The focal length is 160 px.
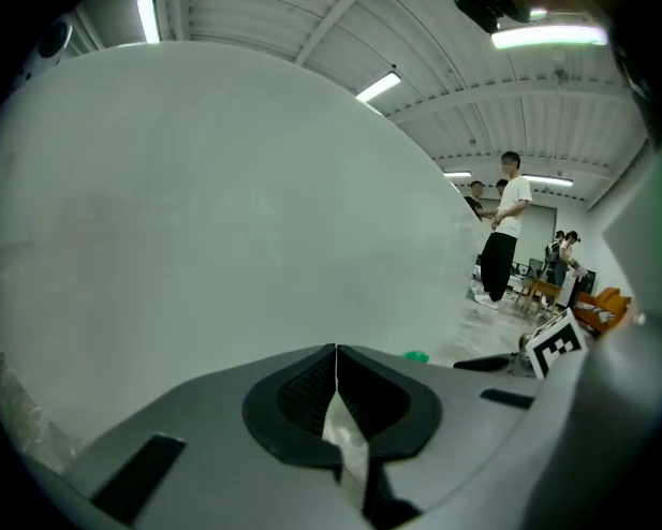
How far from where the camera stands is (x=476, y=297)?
1459 millimetres

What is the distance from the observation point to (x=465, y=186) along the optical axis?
13.750ft

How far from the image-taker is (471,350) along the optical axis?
1.962 feet

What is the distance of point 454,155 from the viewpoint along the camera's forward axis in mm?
2925

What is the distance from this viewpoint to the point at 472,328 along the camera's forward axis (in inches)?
32.32

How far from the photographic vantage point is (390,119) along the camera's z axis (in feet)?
7.84

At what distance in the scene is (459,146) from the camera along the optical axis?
8.354 ft
